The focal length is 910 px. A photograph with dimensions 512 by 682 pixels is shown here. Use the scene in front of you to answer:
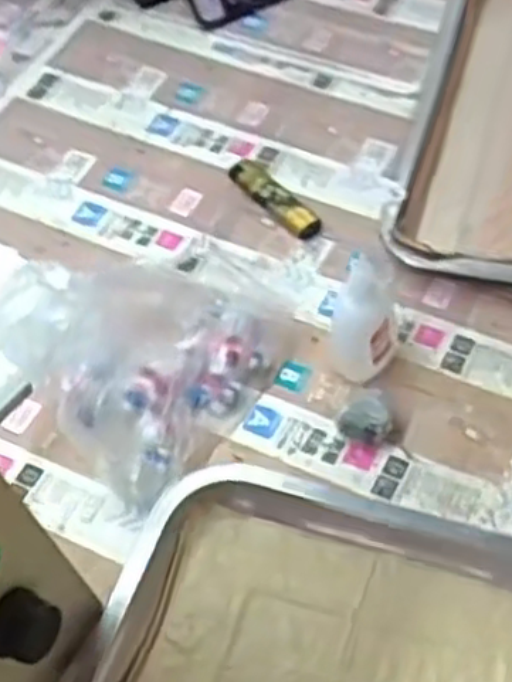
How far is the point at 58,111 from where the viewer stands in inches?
27.43

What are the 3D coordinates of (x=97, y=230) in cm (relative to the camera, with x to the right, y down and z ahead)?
(-10.3, -7.0, 64.3)

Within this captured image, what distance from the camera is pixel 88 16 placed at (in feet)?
2.424

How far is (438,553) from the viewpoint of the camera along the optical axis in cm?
46.2

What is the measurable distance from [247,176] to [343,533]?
266 mm

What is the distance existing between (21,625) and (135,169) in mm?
358

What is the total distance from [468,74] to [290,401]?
274mm

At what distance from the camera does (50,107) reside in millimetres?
701

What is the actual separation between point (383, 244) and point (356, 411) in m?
0.120

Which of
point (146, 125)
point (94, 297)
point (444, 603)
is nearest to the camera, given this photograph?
point (444, 603)

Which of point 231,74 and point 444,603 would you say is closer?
point 444,603

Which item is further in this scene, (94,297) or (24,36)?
(24,36)

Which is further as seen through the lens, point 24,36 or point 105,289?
point 24,36

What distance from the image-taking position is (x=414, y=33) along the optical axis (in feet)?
2.226

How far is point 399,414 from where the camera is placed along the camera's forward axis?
0.524 m

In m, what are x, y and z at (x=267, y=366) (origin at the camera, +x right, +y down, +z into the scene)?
(0.008, 0.017, 0.560)

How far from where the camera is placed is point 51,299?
484mm

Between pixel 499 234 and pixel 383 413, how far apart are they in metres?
0.156

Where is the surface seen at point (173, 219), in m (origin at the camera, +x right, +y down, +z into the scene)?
(-0.052, -0.077, 0.632)

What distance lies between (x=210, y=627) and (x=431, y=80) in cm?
40.9

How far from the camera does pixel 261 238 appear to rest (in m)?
0.619

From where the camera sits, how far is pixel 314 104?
666mm

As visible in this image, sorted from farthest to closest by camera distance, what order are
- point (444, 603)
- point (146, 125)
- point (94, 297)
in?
1. point (146, 125)
2. point (94, 297)
3. point (444, 603)
